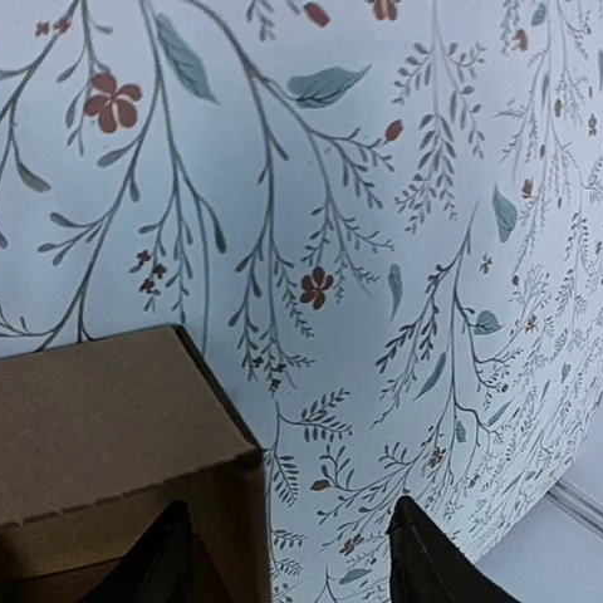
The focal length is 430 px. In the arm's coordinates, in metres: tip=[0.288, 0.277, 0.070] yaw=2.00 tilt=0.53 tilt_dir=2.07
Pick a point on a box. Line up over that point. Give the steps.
Box: pixel (30, 465)
Spot straight below the gripper: (202, 400)
Offset right in the picture ≈ -0.051 m
Offset up in the picture ≈ 0.026 m, ignoring height (the point only appears below the landing spot because of the viewpoint)
Picture right, in the arm's axes = (cos(yaw), sin(yaw)) = (cos(2.00), sin(2.00)) = (-0.416, 0.909)
Picture up, in the arm's axes = (-sin(yaw), cos(yaw)) = (-0.909, -0.416)
Move = offset right · picture right + offset up · picture up = -0.051 · (-0.416, 0.909) + 0.026 · (-0.909, -0.416) = (-0.002, -0.057) m
Target = tip + move = (0.288, 0.277) + (-0.002, -0.057) = (0.286, 0.220) m
Distance to move = √((-0.002)² + (-0.057)²) = 0.057 m
Already lined up (within 0.02 m)? 0.057 ≥ 0.02, so no
